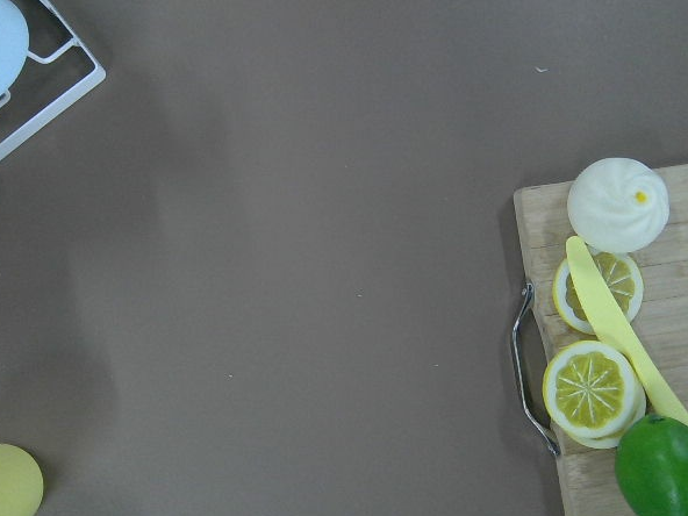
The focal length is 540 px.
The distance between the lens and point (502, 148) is 0.373 m.
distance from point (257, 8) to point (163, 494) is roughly 0.335 m
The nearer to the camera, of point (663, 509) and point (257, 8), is point (663, 509).
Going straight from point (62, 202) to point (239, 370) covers 0.165 m.
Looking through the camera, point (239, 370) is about 0.361 m away.
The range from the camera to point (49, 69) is 0.363 m.
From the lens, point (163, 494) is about 0.355 m away.
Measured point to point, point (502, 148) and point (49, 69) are 0.314 m apart.
